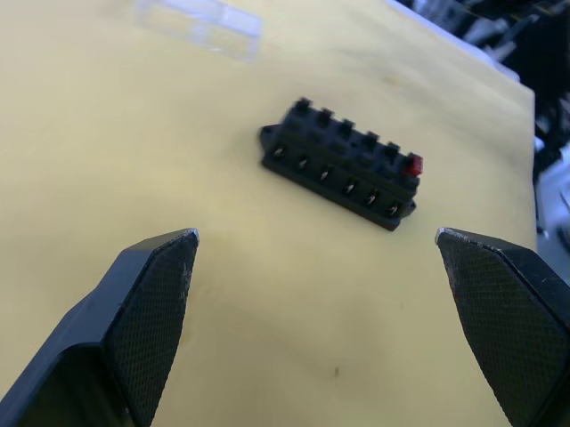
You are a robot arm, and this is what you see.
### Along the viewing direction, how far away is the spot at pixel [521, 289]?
2.6 inches

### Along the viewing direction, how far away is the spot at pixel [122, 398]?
2.4 inches

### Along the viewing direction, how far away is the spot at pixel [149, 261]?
2.8 inches

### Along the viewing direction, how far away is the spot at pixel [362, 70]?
14.1 inches

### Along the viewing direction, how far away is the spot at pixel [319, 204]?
8.3 inches

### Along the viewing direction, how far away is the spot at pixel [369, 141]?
8.6 inches

